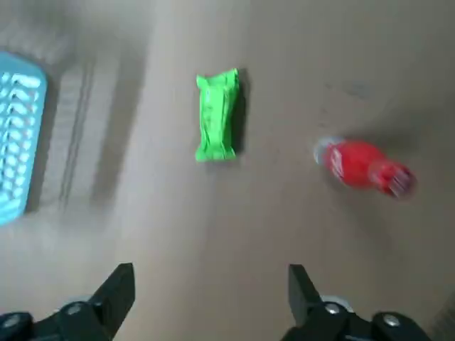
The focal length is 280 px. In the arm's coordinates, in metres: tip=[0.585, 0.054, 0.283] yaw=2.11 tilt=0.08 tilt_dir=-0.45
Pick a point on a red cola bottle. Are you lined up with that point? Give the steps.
Red cola bottle: pixel (359, 165)
Spot straight below the gripper: (235, 178)
Gap right in the picture ≈ 0.132 m
Gap up in the picture ≈ 0.040 m
Picture right, in the arm's axes = (cos(yaw), sin(yaw)) = (cos(2.11), sin(2.11)) = (-0.513, 0.858)
Picture up, in the arm's axes = (-sin(yaw), cos(yaw)) = (-0.858, -0.513)
Move = gap right * picture right + gap up * picture up = 0.132 * (-0.513, 0.858) + 0.040 * (-0.858, -0.513) = (-0.102, 0.093) m
Goal = tip + move = (0.585, 0.054) + (-0.102, 0.093) = (0.483, 0.147) m
Distance to move = sqrt((-0.102)^2 + 0.093^2) = 0.138 m
Lined up (within 0.02 m)? 0.138 >= 0.02, so no
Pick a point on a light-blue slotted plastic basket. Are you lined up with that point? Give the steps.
Light-blue slotted plastic basket: pixel (18, 134)
Spot straight below the gripper: (235, 178)
Gap right in the picture ≈ -0.303 m
Gap up in the picture ≈ 0.073 m
Picture right, in the arm's axes = (cos(yaw), sin(yaw)) = (cos(2.11), sin(2.11)) = (-0.513, 0.858)
Picture up, in the arm's axes = (-sin(yaw), cos(yaw)) = (-0.858, -0.513)
Move = gap right * picture right + gap up * picture up = -0.303 * (-0.513, 0.858) + 0.073 * (-0.858, -0.513) = (0.093, -0.297) m
Goal = tip + move = (0.585, 0.054) + (0.093, -0.297) = (0.678, -0.243) m
Distance to move = sqrt(0.093^2 + (-0.297)^2) = 0.311 m
Lined up (within 0.02 m)? 0.311 >= 0.02, so no
